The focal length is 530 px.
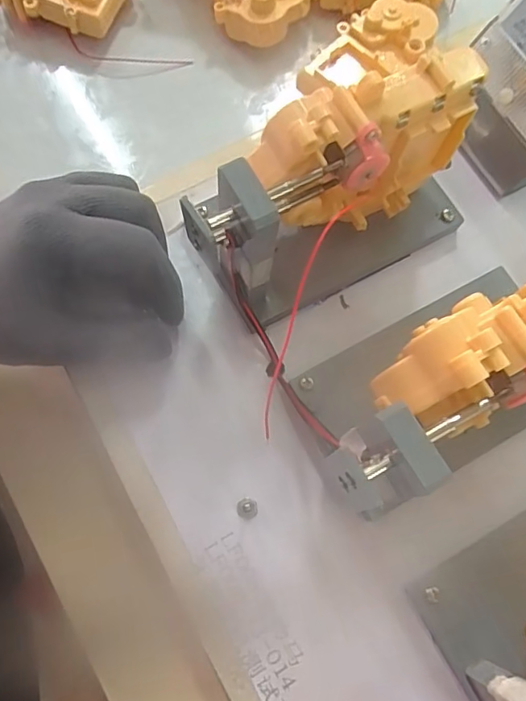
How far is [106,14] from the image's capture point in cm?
36.6

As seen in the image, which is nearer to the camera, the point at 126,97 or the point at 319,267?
the point at 319,267

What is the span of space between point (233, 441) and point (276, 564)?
55 millimetres

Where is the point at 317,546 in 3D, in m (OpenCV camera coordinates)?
(0.023, 0.085, 0.227)

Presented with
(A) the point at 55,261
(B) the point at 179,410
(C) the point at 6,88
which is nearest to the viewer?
(A) the point at 55,261

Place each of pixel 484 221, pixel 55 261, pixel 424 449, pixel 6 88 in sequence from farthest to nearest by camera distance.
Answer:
1. pixel 6 88
2. pixel 484 221
3. pixel 55 261
4. pixel 424 449

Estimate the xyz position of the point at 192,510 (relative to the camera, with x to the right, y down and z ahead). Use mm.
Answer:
(-31, 70, 227)

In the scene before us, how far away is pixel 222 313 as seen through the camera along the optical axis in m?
0.255

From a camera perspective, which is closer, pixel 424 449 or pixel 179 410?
pixel 424 449

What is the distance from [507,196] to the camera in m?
0.287

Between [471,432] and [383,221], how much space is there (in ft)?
0.351

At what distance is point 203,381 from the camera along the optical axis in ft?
0.808

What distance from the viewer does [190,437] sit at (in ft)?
0.781

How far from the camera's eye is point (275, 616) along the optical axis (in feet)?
0.713

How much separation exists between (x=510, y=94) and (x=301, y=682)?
0.273 m

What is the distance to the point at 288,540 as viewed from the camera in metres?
0.227

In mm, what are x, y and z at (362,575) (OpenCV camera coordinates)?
(41, 96, 225)

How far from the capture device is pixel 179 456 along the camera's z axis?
23.5 centimetres

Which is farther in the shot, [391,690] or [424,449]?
[391,690]

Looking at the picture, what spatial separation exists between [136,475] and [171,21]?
1.091 ft

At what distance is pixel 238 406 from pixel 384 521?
8.1 centimetres

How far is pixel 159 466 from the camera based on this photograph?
23.2 centimetres

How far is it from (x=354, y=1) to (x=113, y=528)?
1.316 feet
